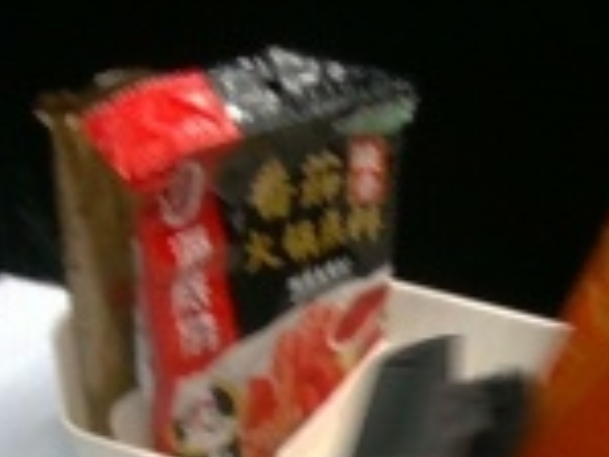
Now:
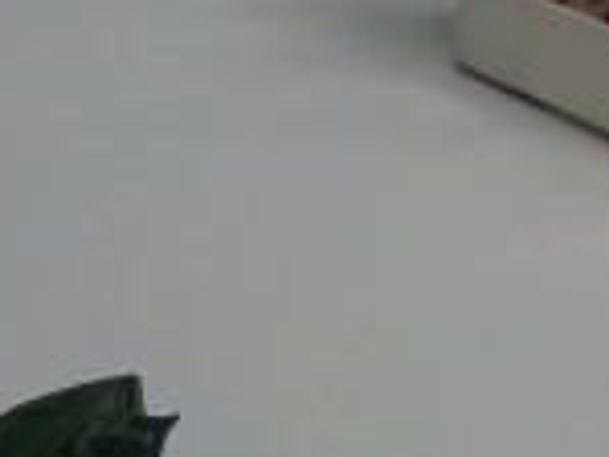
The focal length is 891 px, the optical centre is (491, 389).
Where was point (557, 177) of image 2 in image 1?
out of view
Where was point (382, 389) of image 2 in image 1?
out of view
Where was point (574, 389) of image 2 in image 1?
out of view
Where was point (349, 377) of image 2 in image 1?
out of view
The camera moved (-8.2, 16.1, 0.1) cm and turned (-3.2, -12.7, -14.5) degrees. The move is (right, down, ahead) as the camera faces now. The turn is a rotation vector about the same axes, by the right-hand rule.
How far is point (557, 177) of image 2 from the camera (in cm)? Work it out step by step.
In image 1: out of view, so can't triangulate
Estimated depth ≈ 38.7 cm
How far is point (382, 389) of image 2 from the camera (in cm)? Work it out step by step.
In image 1: out of view, so can't triangulate
Estimated depth ≈ 25.0 cm
